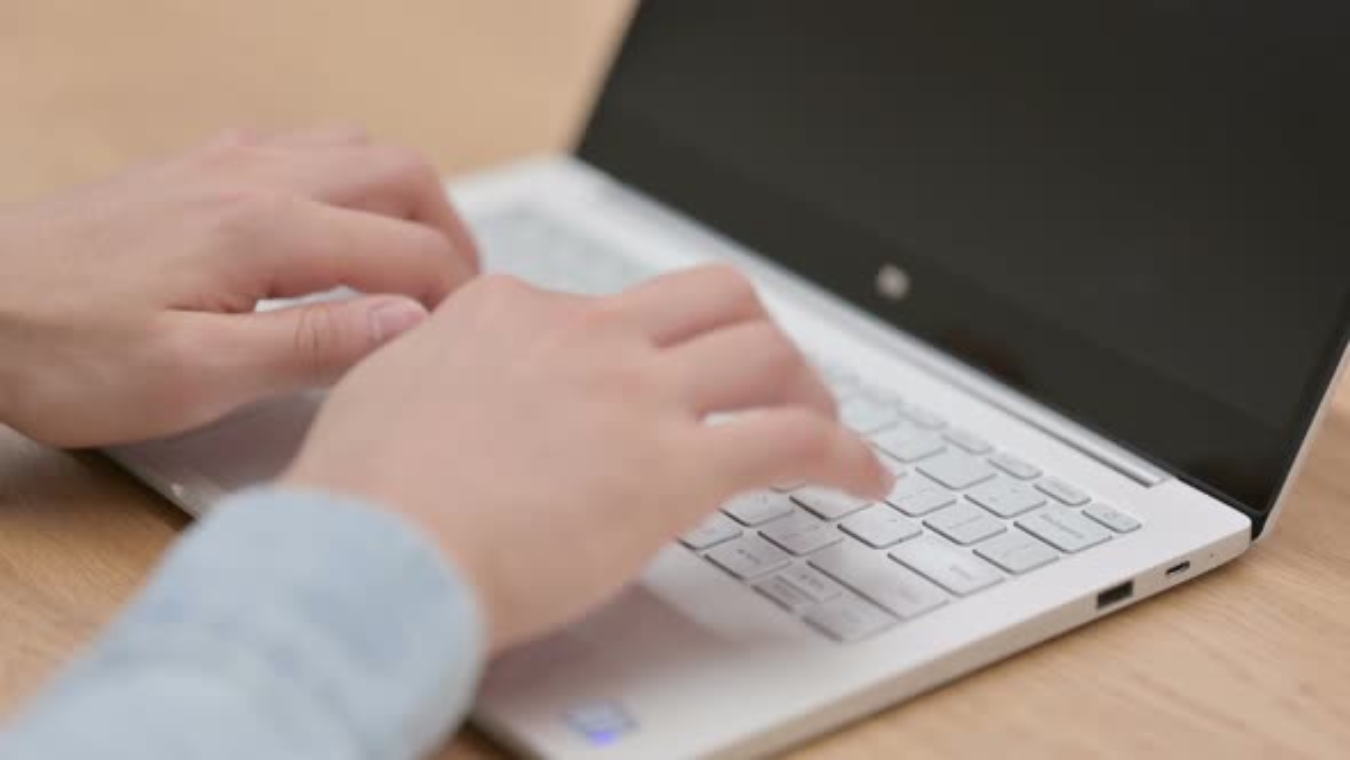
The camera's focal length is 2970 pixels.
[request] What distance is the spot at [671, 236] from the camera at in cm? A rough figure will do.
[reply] 94 cm.
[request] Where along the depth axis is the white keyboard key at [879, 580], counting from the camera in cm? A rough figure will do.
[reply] 73 cm.
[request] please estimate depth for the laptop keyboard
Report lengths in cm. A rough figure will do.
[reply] 75 cm.
